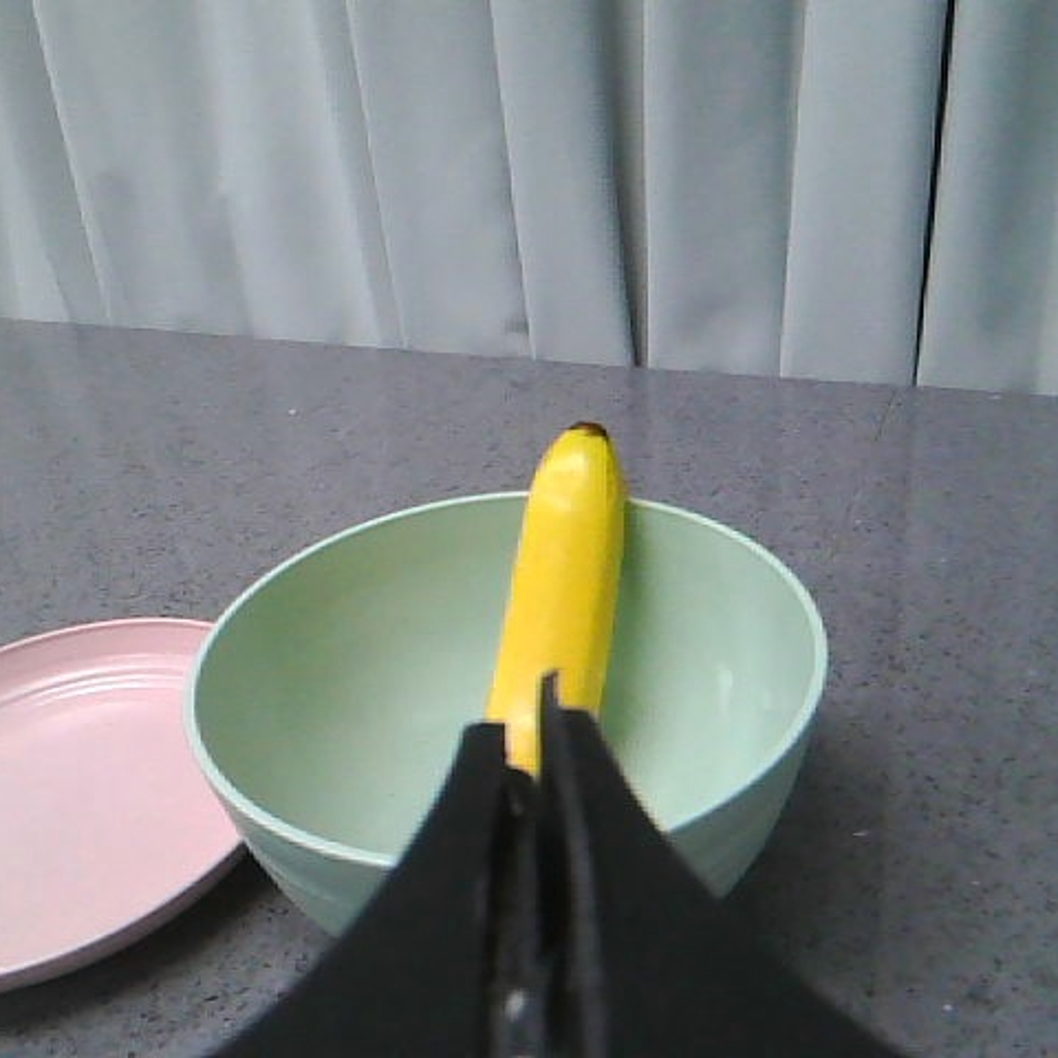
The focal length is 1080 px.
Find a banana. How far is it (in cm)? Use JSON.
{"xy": [558, 622], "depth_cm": 37.9}
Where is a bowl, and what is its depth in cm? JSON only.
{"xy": [338, 682], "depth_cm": 40.9}
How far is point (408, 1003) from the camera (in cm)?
6.6
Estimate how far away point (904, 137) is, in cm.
67.1
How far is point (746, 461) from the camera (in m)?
0.660
